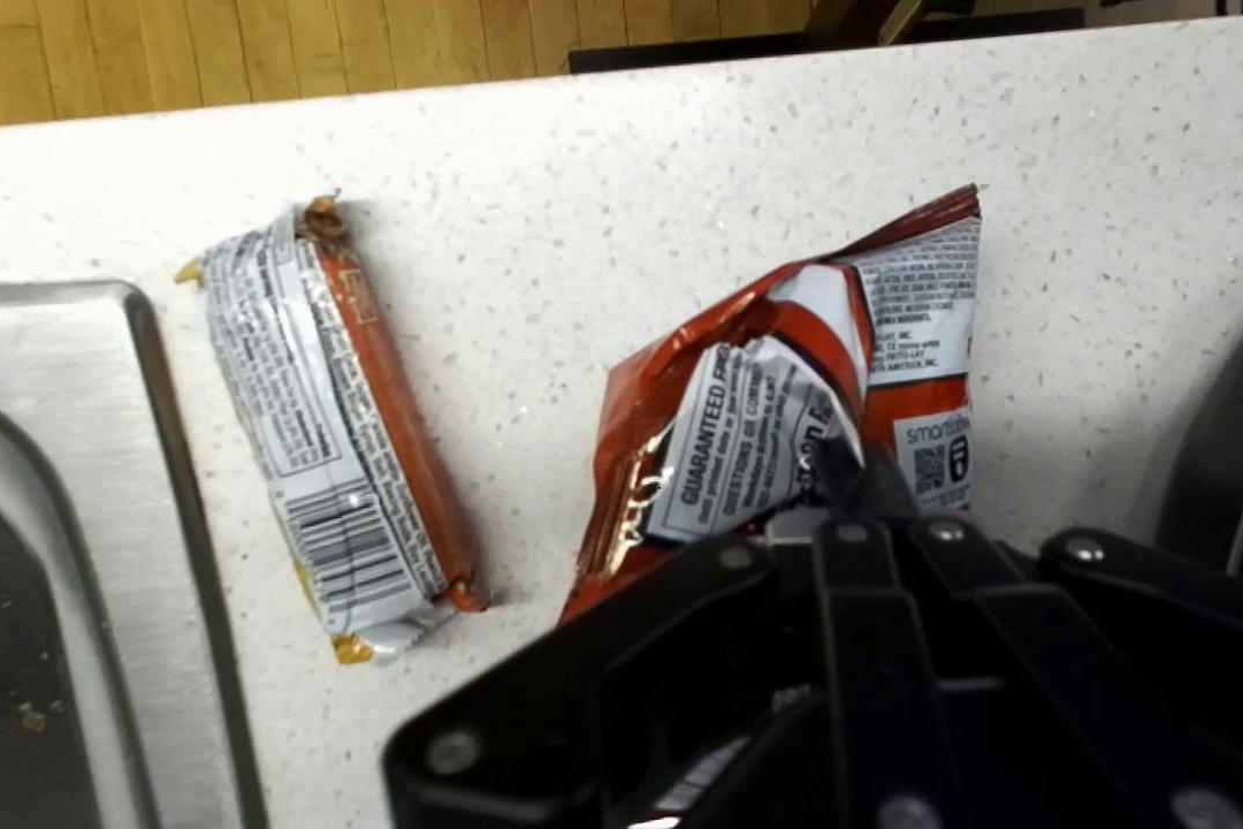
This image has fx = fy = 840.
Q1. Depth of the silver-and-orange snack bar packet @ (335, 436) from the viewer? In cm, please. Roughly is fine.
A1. Roughly 21 cm.

